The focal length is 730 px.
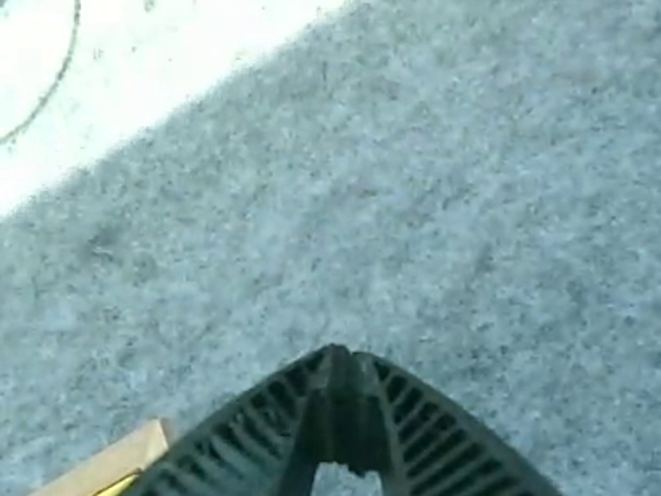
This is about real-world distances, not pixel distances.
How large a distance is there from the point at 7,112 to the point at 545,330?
197mm

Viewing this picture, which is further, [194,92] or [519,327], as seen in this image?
[194,92]

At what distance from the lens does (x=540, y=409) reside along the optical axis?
0.167 m

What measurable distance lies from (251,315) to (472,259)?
63mm

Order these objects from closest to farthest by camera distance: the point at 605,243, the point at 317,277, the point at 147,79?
the point at 605,243
the point at 317,277
the point at 147,79

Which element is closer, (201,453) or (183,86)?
(201,453)

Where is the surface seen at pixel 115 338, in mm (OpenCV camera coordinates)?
(-62, 26, 219)

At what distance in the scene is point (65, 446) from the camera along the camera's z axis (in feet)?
0.707

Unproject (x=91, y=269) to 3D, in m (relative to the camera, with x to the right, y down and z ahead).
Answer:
(-0.072, 0.006, 0.229)

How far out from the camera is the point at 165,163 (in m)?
0.230

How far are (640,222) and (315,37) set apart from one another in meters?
0.111

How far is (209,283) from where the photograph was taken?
0.694 feet

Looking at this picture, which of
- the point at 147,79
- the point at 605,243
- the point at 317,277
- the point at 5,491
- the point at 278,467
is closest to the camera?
the point at 278,467

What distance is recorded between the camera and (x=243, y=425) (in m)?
0.109

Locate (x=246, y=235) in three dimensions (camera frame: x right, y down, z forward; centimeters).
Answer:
(-2.4, -0.4, 21.1)

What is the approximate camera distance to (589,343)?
0.546 feet

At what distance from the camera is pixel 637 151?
17.5 centimetres

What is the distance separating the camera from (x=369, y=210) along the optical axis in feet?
0.650

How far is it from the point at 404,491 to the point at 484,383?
8.3 cm

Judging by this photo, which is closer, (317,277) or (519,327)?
(519,327)

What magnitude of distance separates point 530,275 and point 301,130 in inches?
3.18

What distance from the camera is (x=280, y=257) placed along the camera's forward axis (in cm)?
20.4

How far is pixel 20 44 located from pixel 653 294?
0.749 feet
